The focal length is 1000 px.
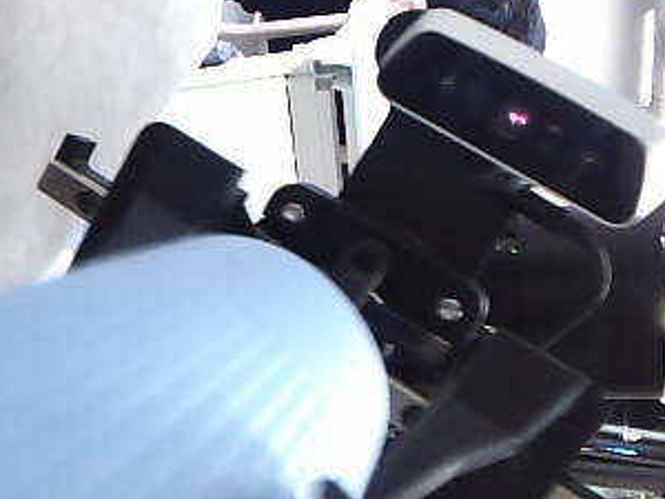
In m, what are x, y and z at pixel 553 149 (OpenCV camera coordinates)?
(0.048, -0.022, 0.232)

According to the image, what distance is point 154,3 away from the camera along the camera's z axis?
0.673 metres

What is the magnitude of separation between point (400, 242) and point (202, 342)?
127 mm

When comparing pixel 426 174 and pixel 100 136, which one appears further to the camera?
pixel 100 136

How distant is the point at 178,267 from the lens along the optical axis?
0.150m

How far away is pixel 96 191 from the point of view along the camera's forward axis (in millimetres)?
275

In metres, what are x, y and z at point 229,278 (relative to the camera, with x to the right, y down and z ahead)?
(-0.016, 0.004, 0.152)

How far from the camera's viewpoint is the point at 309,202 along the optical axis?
0.249 meters

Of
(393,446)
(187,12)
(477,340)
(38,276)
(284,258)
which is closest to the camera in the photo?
(284,258)

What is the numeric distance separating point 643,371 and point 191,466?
186 millimetres

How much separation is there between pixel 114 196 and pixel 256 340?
0.337 ft

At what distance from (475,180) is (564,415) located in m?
0.059

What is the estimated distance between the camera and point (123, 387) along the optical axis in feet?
0.357

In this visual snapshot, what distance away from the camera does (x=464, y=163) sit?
24.8 cm

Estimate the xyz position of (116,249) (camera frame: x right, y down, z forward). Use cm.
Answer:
(-4.8, 0.0, 22.3)

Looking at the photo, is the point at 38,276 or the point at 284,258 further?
the point at 38,276

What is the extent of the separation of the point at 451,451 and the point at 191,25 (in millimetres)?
604

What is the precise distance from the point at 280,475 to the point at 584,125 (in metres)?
0.137

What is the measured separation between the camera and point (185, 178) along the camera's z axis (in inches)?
8.91

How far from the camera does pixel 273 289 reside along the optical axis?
0.156m

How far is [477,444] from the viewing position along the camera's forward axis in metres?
0.207

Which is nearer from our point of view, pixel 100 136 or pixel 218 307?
pixel 218 307

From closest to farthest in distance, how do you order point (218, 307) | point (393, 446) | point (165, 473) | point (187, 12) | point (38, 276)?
point (165, 473) → point (218, 307) → point (393, 446) → point (38, 276) → point (187, 12)
